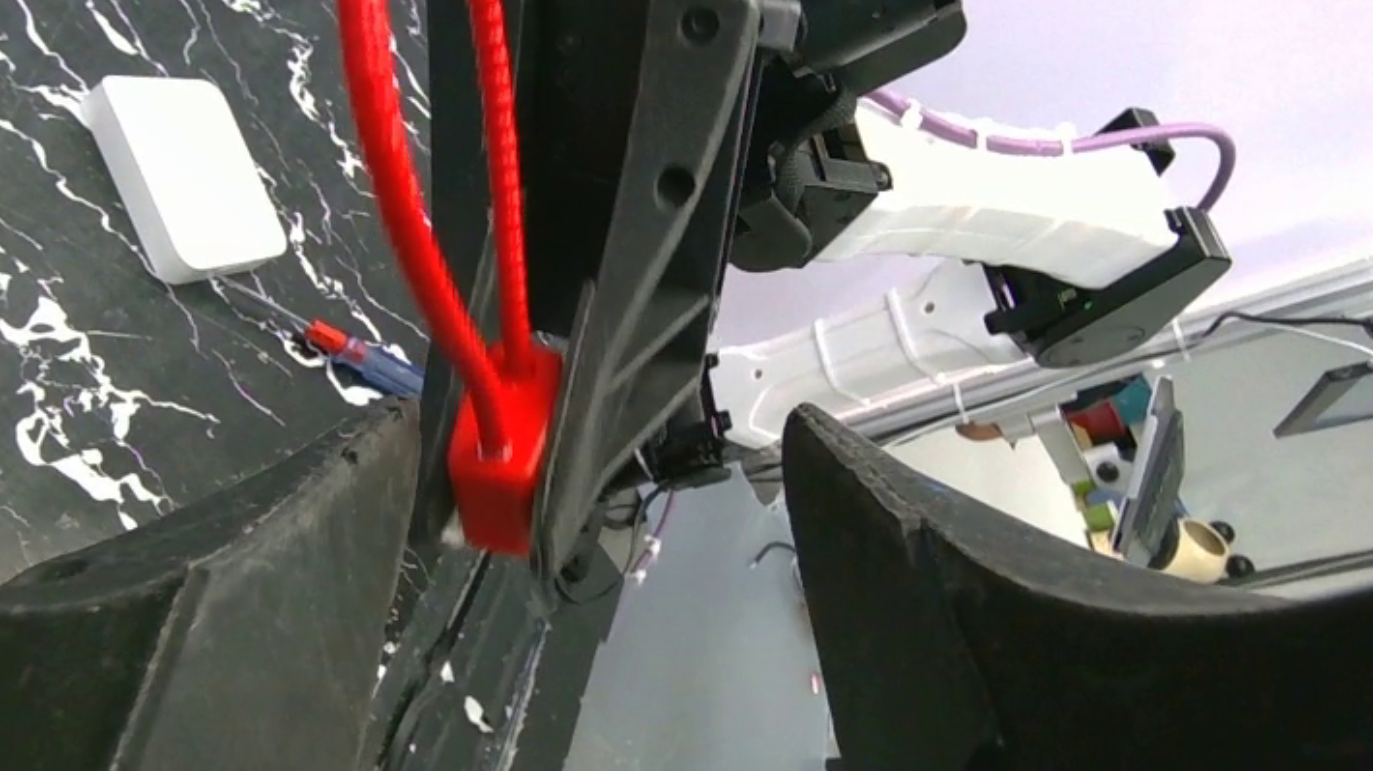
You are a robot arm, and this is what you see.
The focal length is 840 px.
The breadth of the white box at (161, 122) is about 7.2 centimetres.
Between the screwdriver at (387, 373) and the white box at (161, 122), the lens is nearest to the white box.
The length of the white box at (161, 122) is about 10.8 centimetres.
